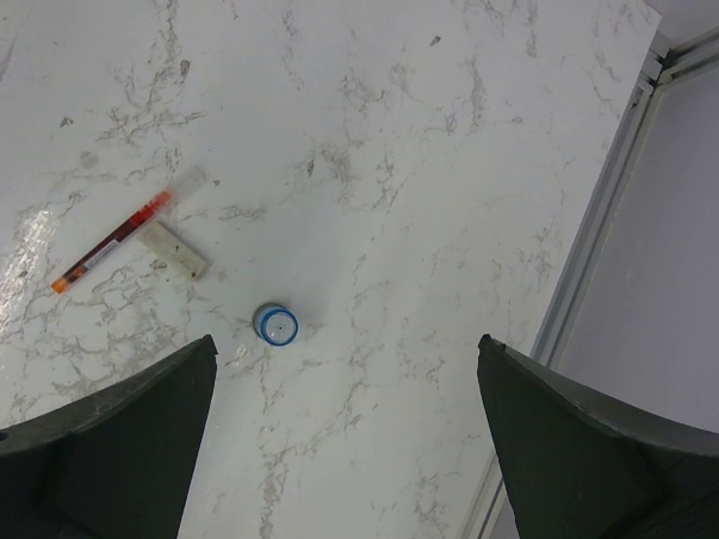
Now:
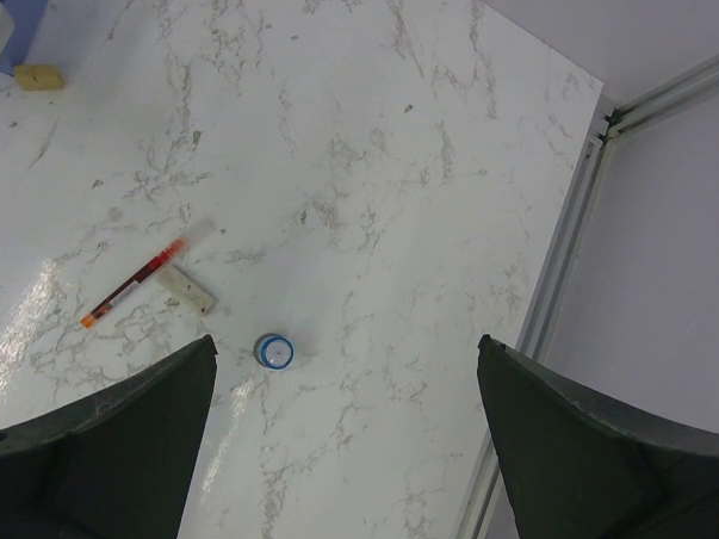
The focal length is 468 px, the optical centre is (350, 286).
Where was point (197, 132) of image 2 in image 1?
[185, 62]
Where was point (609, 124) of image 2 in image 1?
[663, 67]
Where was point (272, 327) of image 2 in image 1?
[273, 295]
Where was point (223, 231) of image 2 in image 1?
[217, 183]
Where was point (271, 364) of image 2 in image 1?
[271, 340]
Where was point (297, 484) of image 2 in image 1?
[300, 467]
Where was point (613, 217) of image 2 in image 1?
[660, 176]
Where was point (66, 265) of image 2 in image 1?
[32, 219]
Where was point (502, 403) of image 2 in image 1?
on the gripper
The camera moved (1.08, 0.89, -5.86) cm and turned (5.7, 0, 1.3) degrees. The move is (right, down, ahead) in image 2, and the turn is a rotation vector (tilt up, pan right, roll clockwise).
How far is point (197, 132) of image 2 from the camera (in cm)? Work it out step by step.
Same point in image 1: (185, 62)
Lens distortion: small
With the camera's turn undone = (185, 62) rotated by (-5.7, 0, -1.3) degrees = (187, 120)
Disparity in y = 120 − 132 = -12 px
Pixels from centre = 120 − 286 = -166 px
Depth = (focal length × move down − pixels from centre × move ahead) / disparity = (468 × 0.89 − (-166) × (-5.86)) / (-12) = (416.52 − 972.76) / (-12) = -556.24 / (-12) = 46.4 cm
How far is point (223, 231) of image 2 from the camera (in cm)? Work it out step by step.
Same point in image 1: (217, 183)
Lens distortion: small
With the camera's turn undone = (217, 183) rotated by (-5.7, 0, -1.3) degrees = (217, 234)
Disparity in x = 217 − 223 = -6 px, too small to triangulate
Estimated depth ≈ 45.2 cm
